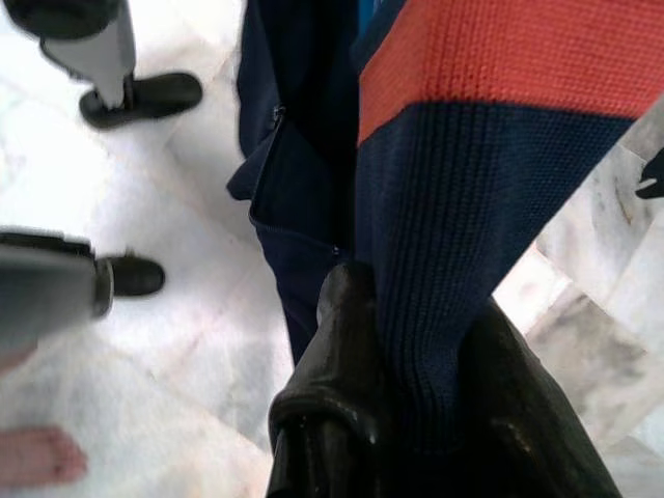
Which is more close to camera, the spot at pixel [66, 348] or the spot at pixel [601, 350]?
spot at pixel [66, 348]
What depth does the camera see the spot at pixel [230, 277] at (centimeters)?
71.5
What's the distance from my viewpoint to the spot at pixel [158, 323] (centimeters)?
68.9
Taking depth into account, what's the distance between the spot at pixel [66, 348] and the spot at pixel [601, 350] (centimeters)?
103.1
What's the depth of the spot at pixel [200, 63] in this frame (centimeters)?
71.4
